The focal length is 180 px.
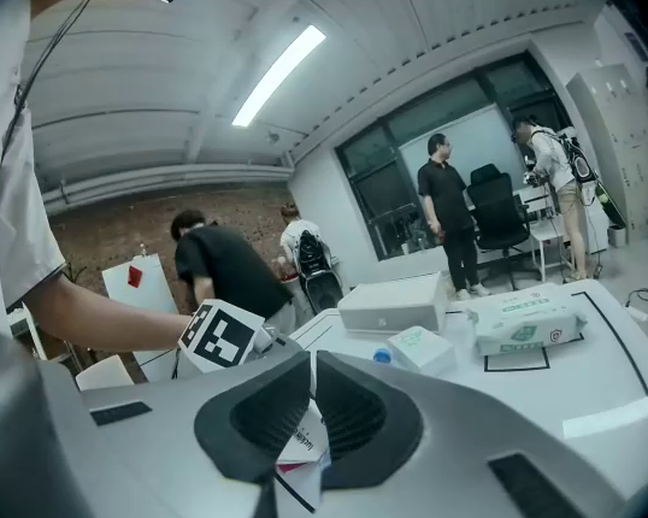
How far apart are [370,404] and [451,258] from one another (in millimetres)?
1922

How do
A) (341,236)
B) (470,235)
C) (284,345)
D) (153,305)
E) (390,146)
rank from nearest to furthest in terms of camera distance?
1. (284,345)
2. (153,305)
3. (470,235)
4. (390,146)
5. (341,236)

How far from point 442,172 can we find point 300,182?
247.2 centimetres

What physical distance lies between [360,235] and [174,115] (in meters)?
2.93

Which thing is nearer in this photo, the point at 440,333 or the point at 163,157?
the point at 440,333

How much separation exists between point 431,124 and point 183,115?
3.09 meters

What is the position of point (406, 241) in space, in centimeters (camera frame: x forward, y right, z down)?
(273.6, 129.2, -27.3)

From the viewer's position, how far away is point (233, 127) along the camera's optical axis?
6.083 feet

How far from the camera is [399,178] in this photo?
8.313 ft

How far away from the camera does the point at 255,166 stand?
8.013 feet

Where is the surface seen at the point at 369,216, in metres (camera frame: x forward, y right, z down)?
(2.972, 0.756, -0.712)

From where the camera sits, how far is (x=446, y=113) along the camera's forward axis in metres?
1.87

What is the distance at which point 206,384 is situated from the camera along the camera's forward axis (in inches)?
2.31

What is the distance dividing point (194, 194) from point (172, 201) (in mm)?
320

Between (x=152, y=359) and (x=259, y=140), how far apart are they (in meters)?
2.97

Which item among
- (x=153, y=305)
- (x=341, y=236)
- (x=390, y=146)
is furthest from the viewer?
(x=341, y=236)

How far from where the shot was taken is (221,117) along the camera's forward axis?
1607 millimetres

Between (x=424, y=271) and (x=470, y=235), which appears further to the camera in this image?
(x=424, y=271)

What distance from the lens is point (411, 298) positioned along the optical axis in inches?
13.94

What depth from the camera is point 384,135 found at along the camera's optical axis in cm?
244.0

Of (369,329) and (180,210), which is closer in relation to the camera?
(369,329)

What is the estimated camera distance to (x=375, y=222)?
294.6 cm

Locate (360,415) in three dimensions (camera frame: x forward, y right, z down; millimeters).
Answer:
(65, 17, 69)
